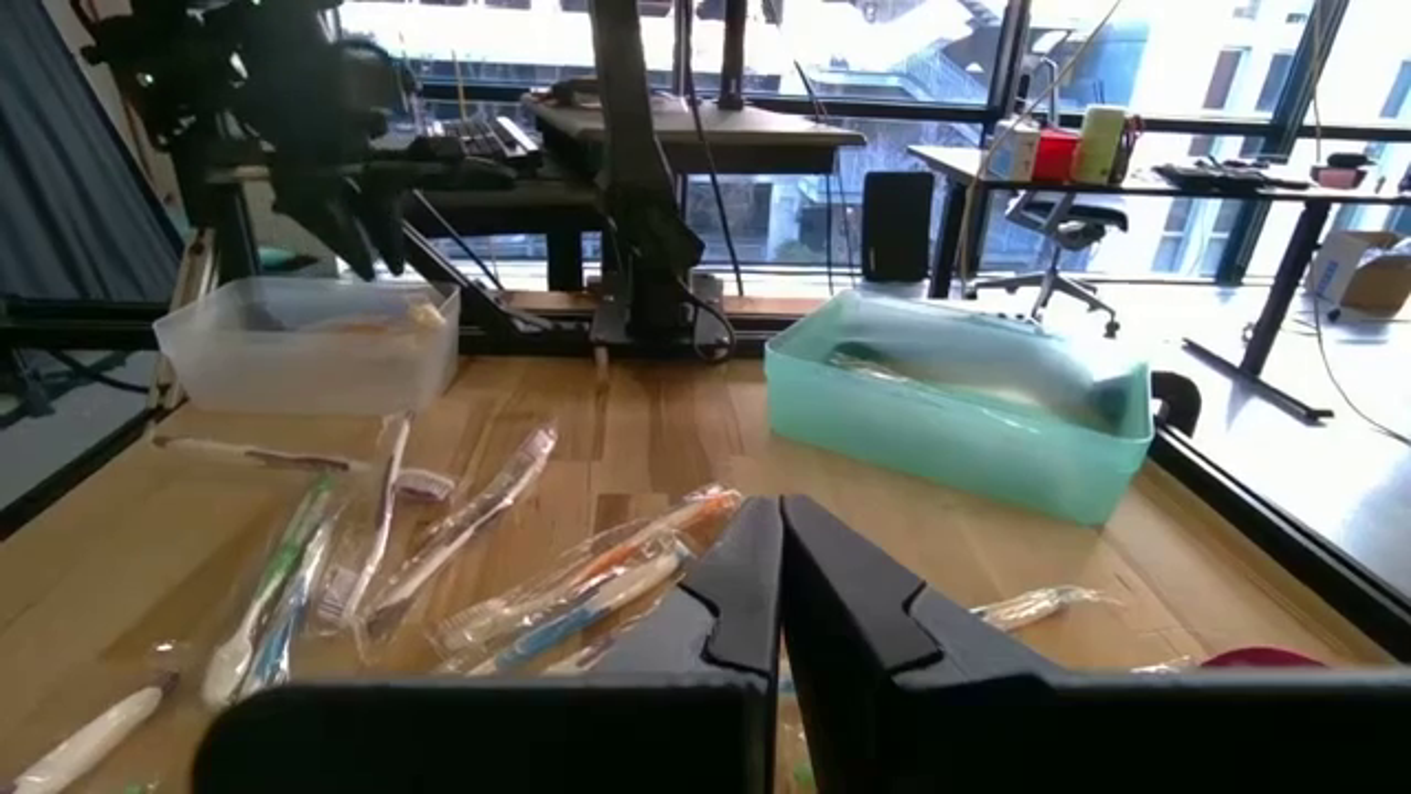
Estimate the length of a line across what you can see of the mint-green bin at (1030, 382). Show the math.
True size ≈ 25.3 cm
Edges: (771, 340), (1147, 447)
Apparent size = √((1147 − 771)² + (447 − 340)²) = 391 px
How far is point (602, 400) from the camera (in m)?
0.57
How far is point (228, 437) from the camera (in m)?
0.48
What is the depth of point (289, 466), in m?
0.44
